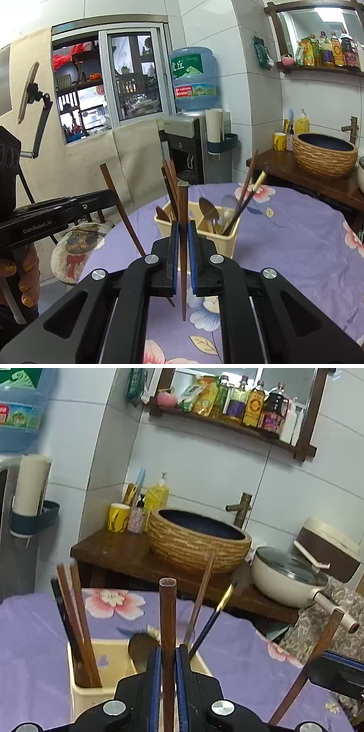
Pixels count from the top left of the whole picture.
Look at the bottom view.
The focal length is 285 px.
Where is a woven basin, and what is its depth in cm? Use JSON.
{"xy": [197, 542], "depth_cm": 87.0}
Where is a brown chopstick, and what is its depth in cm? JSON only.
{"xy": [167, 620], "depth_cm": 12.1}
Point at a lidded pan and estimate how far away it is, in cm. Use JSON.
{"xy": [290, 573], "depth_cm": 83.8}
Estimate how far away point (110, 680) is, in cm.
31.2
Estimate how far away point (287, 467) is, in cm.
112.4
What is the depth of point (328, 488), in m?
1.127
